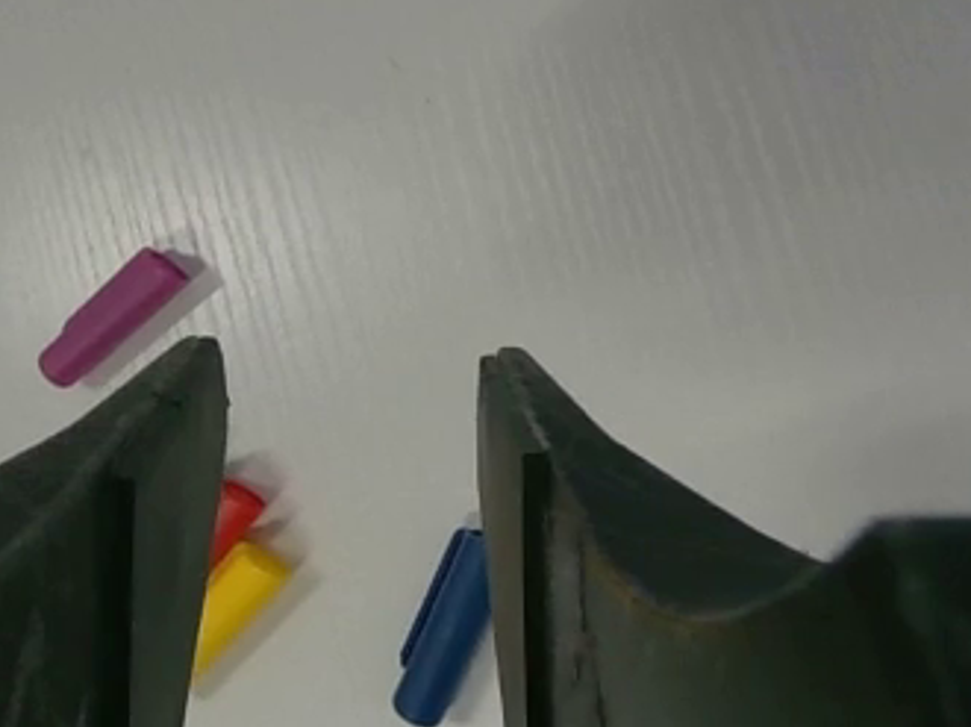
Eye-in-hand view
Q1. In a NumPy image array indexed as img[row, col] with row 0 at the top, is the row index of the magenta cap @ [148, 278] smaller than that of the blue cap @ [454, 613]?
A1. Yes

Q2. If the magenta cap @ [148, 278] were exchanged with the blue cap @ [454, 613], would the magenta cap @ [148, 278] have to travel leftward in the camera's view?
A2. No

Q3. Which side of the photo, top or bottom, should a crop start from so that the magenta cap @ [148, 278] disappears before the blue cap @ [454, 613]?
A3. Top

